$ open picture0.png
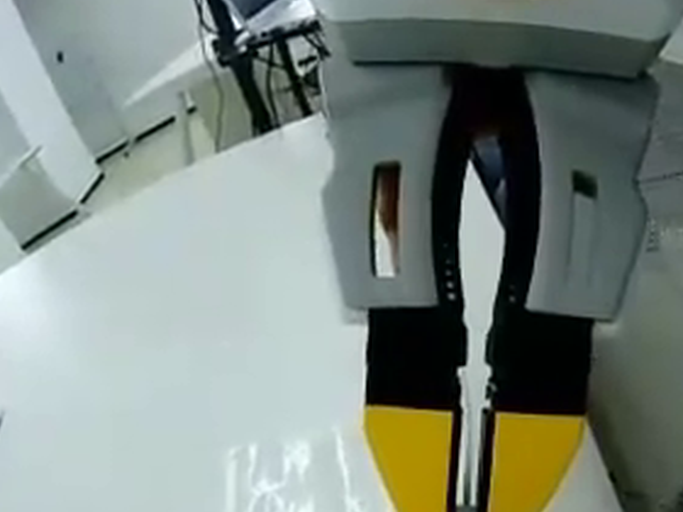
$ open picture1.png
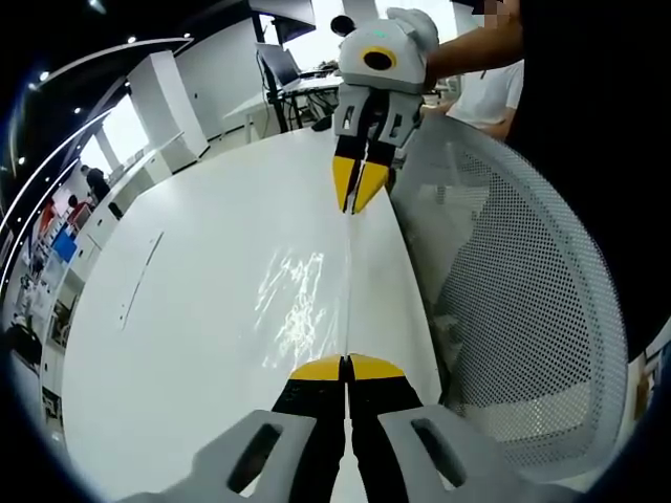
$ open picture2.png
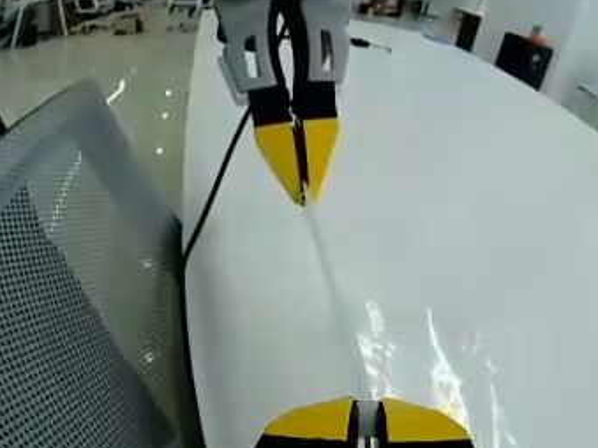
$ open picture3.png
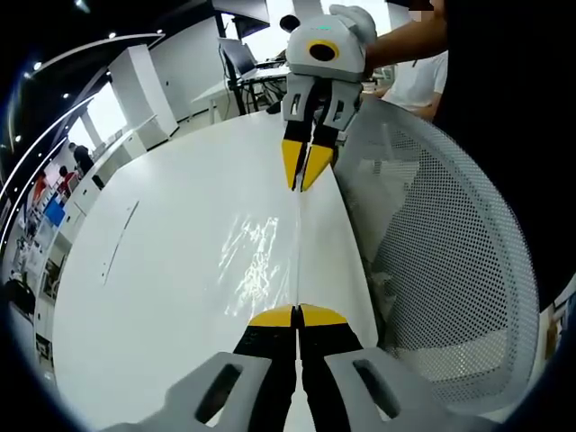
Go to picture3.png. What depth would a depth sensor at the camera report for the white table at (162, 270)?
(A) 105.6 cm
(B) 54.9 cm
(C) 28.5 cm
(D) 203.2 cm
C
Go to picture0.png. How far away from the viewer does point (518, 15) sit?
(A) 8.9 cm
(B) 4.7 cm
A
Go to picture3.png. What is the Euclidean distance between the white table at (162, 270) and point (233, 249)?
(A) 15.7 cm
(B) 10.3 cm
A
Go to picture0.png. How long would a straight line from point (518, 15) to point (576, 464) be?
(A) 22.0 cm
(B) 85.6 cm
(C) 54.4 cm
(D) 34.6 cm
A
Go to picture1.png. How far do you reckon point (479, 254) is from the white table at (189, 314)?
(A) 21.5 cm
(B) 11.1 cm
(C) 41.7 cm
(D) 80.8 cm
C
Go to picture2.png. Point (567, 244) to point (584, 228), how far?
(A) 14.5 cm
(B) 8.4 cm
B
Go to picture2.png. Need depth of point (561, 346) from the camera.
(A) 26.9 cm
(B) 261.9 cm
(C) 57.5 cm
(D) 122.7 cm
A
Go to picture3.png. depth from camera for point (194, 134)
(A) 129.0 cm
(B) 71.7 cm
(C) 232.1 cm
B
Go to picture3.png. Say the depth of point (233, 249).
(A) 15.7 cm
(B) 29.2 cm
B
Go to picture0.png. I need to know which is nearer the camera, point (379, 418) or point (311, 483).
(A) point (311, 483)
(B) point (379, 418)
B
